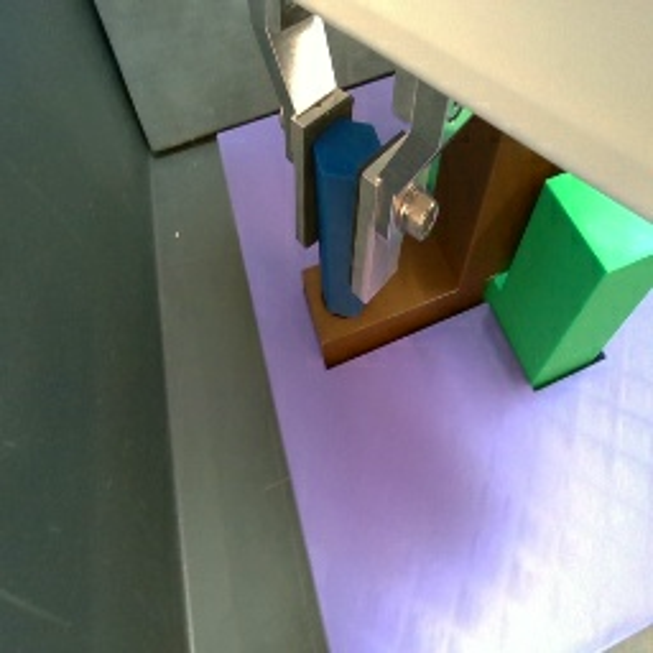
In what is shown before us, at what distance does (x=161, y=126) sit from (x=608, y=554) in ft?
1.060

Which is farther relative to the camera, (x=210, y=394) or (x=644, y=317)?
(x=210, y=394)

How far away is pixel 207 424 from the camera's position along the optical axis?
215 mm

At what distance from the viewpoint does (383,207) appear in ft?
0.389

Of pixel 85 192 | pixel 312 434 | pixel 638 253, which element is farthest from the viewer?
pixel 85 192

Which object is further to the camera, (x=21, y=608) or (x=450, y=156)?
(x=450, y=156)

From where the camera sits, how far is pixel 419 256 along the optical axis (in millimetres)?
173

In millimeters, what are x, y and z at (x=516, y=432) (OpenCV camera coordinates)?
(74, 29, 149)

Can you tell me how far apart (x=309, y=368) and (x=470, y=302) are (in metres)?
0.075

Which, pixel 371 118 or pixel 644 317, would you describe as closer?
pixel 644 317

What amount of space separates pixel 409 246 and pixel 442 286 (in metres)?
0.021

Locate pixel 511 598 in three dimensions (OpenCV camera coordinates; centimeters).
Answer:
(6.2, 6.5, 12.7)

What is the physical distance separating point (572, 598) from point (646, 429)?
0.058 meters

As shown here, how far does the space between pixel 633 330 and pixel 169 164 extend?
11.74 inches

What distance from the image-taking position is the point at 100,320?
193 mm

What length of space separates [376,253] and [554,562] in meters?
0.096

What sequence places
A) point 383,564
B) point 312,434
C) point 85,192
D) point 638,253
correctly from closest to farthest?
point 638,253 → point 383,564 → point 312,434 → point 85,192

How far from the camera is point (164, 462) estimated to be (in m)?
0.203

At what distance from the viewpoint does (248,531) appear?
0.627 ft

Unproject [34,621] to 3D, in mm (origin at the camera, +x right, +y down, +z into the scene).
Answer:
(-86, 66, 119)

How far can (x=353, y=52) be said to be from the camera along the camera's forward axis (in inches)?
12.44

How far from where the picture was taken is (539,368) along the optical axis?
148mm

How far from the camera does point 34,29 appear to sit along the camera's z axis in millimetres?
219
